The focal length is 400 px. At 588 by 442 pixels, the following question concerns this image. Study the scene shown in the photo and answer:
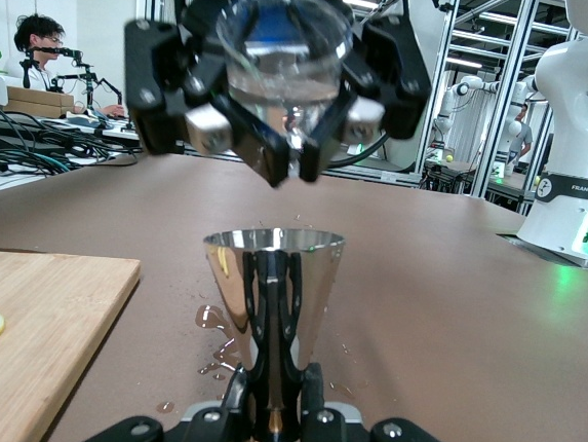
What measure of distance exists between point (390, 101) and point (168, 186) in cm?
71.7

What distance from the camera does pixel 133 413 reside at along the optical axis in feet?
0.731

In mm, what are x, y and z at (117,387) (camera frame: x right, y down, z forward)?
(-109, 102, 243)

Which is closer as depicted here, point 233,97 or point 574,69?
point 233,97

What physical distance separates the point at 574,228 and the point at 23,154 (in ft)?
3.589

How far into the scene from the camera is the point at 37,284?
0.319 meters

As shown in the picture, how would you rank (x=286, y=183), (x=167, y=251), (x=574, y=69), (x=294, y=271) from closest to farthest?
(x=294, y=271), (x=167, y=251), (x=574, y=69), (x=286, y=183)

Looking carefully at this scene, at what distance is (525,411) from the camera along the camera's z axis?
0.273 m

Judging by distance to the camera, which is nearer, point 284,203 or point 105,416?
point 105,416

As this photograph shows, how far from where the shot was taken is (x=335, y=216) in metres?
0.808

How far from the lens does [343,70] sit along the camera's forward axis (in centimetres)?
21.5

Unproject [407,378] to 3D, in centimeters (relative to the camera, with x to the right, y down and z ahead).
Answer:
(8.6, 11.9, 29.3)

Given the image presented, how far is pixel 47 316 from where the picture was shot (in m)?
0.277

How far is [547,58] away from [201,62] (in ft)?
2.700

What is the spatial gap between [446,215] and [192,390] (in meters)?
0.912

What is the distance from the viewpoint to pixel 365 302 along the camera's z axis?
1.362 ft

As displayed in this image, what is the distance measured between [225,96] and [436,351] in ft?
0.902

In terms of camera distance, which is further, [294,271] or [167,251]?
[167,251]

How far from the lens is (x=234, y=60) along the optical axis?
7.41 inches

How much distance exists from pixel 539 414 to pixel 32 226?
55.9 centimetres

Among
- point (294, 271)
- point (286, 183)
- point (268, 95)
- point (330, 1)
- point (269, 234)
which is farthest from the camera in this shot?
point (286, 183)

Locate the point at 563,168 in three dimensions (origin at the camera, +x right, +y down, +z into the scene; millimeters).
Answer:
(505, -99, 730)

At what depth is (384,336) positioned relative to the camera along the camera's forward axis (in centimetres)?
35.1
